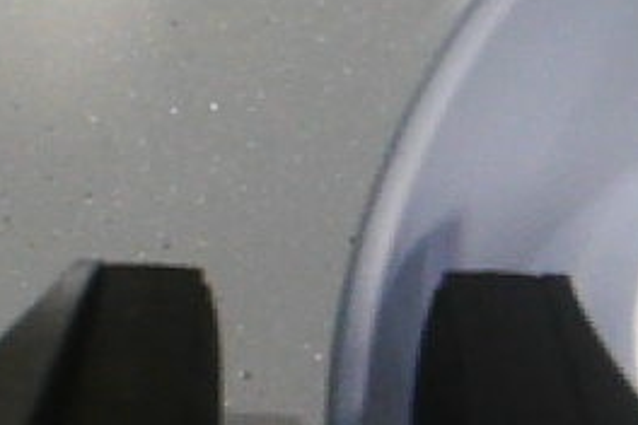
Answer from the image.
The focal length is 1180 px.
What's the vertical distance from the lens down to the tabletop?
It's 0.16 meters up.

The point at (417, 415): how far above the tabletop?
Its height is 0.05 meters.

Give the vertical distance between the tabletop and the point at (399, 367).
Its height is 0.05 meters.

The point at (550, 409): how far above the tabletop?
It's 0.07 meters up.

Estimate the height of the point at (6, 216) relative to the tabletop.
Its height is 0.00 meters.

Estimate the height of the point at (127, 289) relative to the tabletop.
Its height is 0.05 meters.

